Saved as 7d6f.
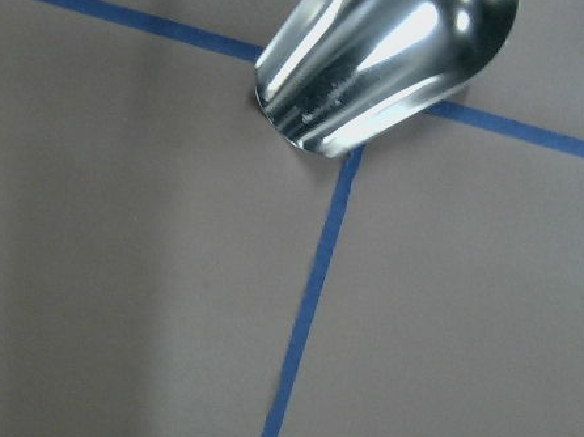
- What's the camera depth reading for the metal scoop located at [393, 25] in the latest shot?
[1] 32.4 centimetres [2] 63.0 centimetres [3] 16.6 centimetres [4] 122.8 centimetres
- 1
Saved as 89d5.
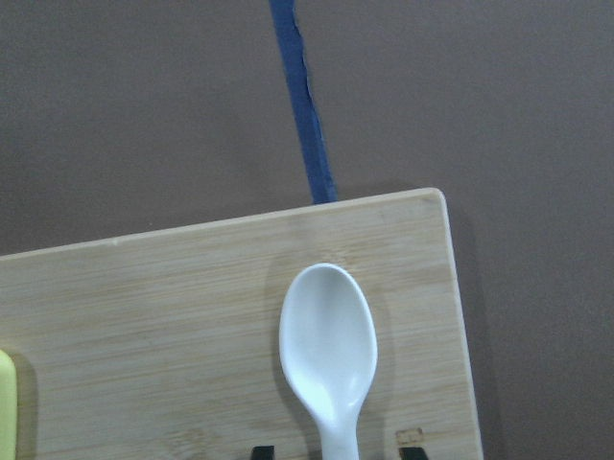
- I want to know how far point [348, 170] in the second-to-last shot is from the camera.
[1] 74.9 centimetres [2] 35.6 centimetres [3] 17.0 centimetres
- 2
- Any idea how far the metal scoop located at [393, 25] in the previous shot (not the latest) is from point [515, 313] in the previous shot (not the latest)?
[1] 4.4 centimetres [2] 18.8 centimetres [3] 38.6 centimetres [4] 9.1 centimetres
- 2
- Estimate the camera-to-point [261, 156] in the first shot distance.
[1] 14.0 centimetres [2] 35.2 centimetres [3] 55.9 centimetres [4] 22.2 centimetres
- 2
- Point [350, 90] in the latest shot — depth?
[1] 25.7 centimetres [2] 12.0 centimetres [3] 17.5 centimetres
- 3
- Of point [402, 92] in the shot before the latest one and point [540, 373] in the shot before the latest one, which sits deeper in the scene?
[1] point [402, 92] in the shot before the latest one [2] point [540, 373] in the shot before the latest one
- 2
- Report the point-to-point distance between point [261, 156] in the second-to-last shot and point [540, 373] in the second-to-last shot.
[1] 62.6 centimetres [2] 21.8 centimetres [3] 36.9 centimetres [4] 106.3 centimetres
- 2
